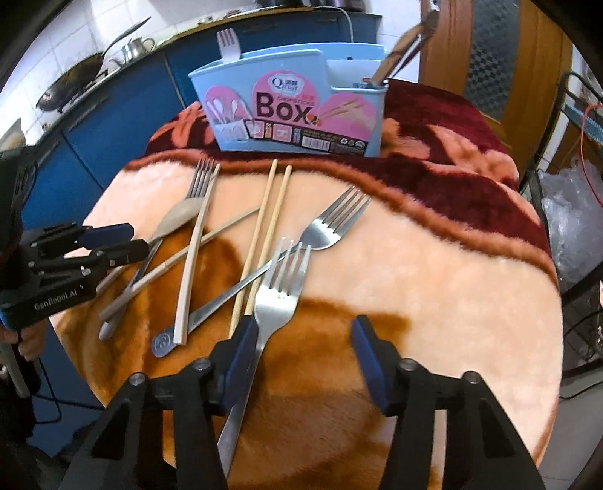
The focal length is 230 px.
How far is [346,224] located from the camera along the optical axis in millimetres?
155

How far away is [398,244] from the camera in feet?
0.474

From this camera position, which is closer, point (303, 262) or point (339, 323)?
point (339, 323)

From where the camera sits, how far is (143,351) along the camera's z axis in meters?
0.128

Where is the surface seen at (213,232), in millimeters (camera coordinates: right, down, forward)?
(-68, -23, 167)

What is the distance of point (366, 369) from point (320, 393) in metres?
0.032

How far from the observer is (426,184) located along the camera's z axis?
167mm

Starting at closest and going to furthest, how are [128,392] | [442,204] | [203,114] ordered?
[128,392] < [442,204] < [203,114]

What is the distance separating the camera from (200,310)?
13.7cm

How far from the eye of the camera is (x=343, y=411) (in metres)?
0.100

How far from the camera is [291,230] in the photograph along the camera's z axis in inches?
6.35

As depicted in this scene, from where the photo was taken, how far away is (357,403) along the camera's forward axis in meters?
0.101

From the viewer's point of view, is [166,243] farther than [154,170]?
No

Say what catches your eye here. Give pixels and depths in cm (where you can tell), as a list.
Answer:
- plush blanket (433,271): 13.1 cm
- blue utensil box (294,109): 17.1 cm
- metal fork (279,297): 13.6 cm
- wok (71,83)

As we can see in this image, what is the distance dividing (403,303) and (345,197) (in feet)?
0.292

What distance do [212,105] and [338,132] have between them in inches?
5.26

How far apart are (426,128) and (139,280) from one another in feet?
1.125

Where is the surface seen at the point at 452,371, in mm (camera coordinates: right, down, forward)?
(84, 61, 99)
